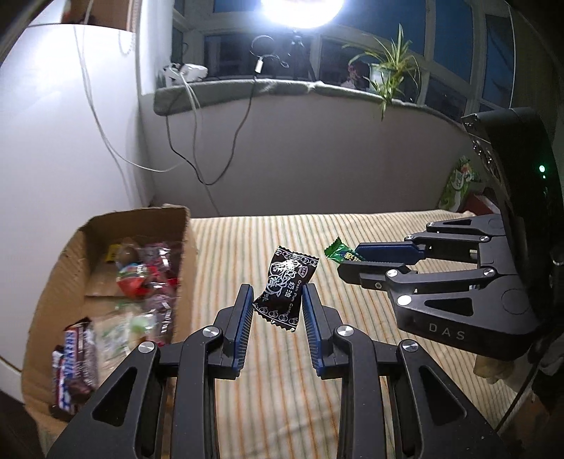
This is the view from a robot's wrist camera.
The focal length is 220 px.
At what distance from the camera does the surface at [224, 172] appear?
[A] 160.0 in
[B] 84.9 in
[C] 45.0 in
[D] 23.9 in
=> D
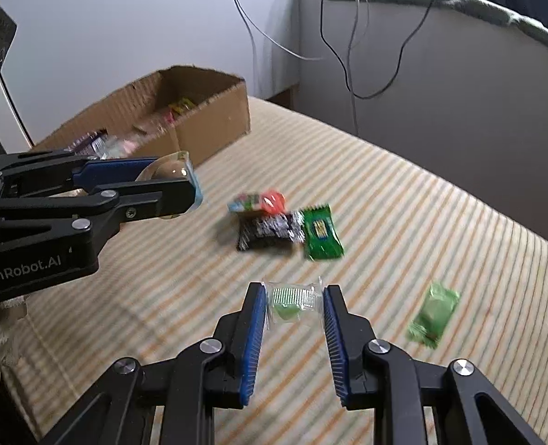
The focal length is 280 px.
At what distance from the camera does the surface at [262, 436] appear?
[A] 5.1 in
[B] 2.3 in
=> A
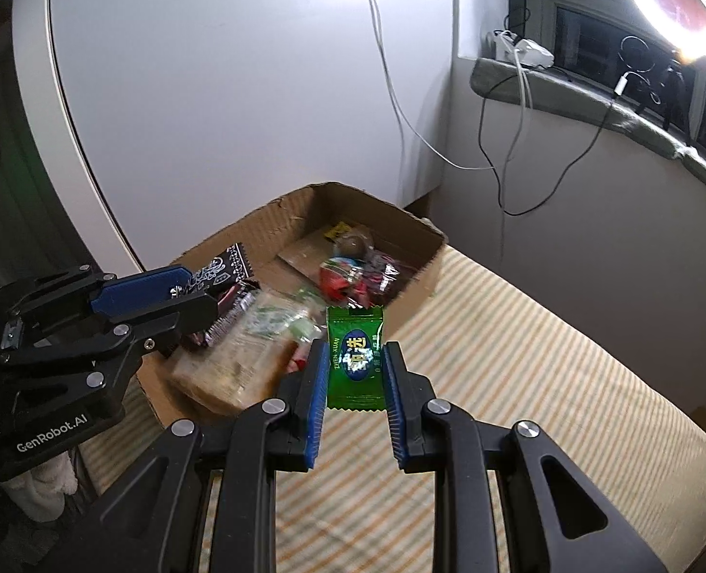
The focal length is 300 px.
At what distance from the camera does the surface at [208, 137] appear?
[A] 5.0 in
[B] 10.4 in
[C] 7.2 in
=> B
